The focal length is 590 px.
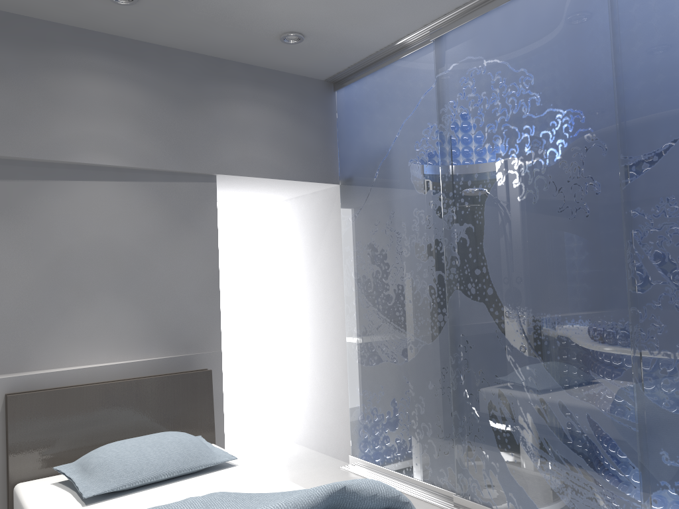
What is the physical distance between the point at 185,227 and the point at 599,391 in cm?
242

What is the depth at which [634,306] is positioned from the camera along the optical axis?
8.00 ft

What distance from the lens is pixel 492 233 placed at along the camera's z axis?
307cm

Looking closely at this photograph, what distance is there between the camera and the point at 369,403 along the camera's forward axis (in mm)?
3963

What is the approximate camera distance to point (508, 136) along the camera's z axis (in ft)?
9.80

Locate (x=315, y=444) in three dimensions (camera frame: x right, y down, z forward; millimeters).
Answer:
(-187, 1471, 4554)

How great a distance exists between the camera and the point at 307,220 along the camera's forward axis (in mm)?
4626

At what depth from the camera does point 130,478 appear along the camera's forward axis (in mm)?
2533

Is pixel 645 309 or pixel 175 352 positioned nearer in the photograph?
pixel 645 309

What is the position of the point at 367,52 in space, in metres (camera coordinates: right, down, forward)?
(0.18, -1.29, 3.74)

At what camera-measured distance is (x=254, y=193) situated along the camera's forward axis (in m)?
4.48

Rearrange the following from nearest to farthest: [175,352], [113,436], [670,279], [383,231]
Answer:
[670,279], [113,436], [175,352], [383,231]

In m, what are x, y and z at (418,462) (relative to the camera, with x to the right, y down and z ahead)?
(0.48, 1.27, 3.58)

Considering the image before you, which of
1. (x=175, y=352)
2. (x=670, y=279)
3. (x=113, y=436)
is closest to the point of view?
(x=670, y=279)

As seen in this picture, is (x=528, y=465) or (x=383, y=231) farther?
(x=383, y=231)

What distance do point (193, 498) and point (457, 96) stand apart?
2.41 m

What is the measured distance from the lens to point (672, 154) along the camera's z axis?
7.58ft

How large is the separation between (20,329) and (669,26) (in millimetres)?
3283

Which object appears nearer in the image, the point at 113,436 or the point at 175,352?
the point at 113,436

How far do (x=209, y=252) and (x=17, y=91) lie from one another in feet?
4.38

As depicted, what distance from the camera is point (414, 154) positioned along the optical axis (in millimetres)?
3592

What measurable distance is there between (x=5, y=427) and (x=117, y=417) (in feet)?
1.65

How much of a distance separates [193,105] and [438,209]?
162 cm
